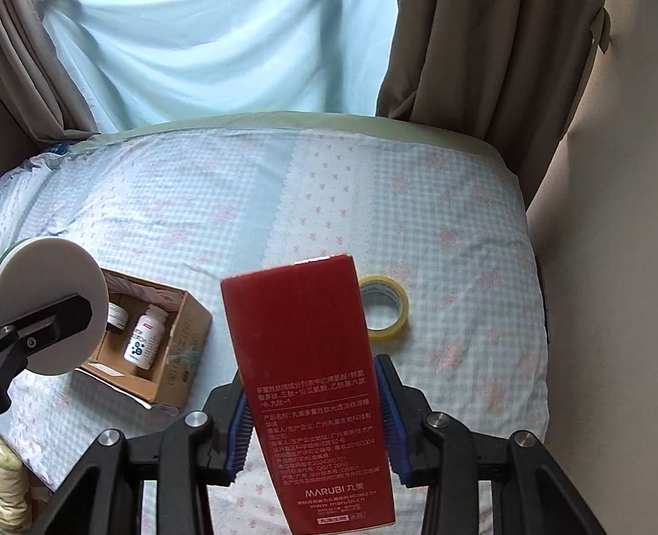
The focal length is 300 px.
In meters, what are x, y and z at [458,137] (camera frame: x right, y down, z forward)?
(0.326, -0.327, 0.656)

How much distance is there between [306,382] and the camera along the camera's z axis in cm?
8.4

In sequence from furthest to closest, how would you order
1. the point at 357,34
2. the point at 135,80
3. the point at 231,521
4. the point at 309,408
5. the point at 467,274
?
the point at 135,80, the point at 357,34, the point at 467,274, the point at 231,521, the point at 309,408

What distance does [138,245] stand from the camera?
0.546m

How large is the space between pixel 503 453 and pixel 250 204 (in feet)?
1.897

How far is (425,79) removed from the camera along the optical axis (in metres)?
0.566

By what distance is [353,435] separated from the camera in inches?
3.24

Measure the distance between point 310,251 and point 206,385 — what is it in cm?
28.1

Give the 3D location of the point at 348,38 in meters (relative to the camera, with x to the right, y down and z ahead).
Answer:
(0.065, -0.664, 0.684)

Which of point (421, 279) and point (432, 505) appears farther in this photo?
point (421, 279)

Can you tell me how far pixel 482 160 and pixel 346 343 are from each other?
2.258ft

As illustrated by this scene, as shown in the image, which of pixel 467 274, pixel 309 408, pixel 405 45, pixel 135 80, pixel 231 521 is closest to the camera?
pixel 309 408

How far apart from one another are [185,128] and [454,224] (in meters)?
0.737

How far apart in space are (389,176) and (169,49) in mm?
870

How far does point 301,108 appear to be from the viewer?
3.046 feet

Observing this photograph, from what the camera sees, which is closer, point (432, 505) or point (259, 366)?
point (432, 505)

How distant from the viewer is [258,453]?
0.363 meters

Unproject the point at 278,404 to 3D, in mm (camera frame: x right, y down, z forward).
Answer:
(-15, 41, 83)

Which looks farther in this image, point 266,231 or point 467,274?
point 266,231

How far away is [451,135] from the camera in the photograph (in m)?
0.659

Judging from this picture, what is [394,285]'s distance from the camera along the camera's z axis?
43.9cm

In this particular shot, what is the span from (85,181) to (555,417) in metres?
1.395

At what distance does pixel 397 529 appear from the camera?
11.41 inches
